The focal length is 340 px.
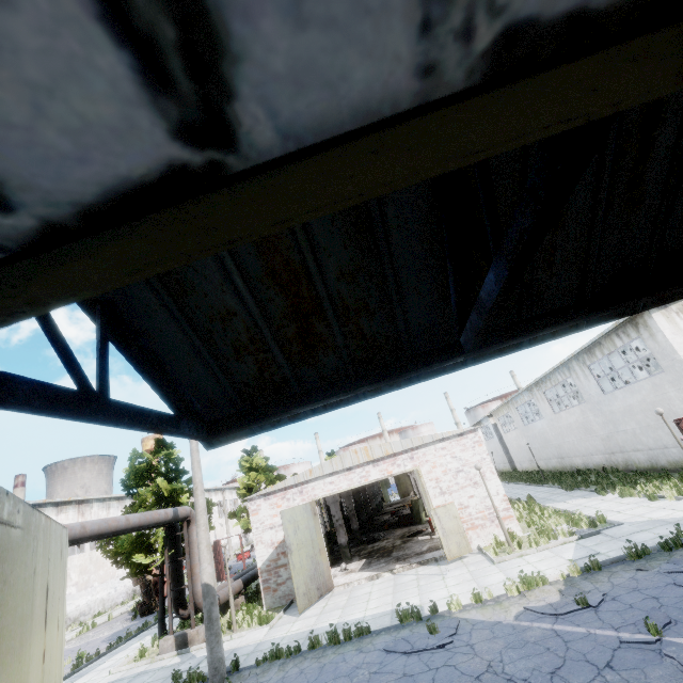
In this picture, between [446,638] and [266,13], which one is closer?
[266,13]

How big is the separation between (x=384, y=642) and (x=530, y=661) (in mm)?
4136

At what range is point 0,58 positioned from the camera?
0.24 m

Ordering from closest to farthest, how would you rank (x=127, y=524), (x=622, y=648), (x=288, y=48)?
(x=288, y=48)
(x=622, y=648)
(x=127, y=524)

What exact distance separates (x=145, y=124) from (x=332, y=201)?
7.5 inches

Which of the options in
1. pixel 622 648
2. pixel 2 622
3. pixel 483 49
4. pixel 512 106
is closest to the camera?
pixel 483 49

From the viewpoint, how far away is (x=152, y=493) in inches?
669

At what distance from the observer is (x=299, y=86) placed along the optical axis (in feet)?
1.02

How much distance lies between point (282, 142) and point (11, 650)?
179cm

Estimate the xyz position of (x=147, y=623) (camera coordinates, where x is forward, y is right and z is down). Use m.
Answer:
(20.06, -11.38, 16.58)

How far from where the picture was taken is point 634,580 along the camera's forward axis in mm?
8664

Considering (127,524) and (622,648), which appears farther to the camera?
(127,524)

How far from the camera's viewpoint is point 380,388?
195cm

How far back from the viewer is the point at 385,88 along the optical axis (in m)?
0.33

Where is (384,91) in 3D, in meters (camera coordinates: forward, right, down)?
(0.33, 0.04, -0.24)

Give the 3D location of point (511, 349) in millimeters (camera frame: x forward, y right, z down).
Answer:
(1917, 956, 45)

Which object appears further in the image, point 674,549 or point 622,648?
point 674,549

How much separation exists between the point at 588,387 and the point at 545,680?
878 inches

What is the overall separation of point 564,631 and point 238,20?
10.9 m

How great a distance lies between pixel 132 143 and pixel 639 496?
22.2 m

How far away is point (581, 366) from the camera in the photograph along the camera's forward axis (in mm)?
23734

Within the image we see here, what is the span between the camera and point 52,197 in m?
0.34

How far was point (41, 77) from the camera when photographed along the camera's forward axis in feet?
0.84
